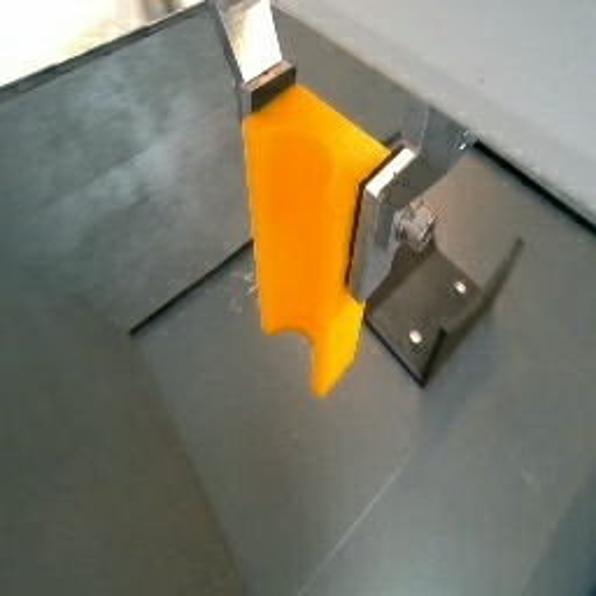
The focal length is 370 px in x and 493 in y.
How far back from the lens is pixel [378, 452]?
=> 0.326 m
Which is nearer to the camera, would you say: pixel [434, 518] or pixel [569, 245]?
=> pixel [434, 518]
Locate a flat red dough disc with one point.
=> I can't spot any flat red dough disc.
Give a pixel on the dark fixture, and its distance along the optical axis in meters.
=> [443, 292], 0.398 m
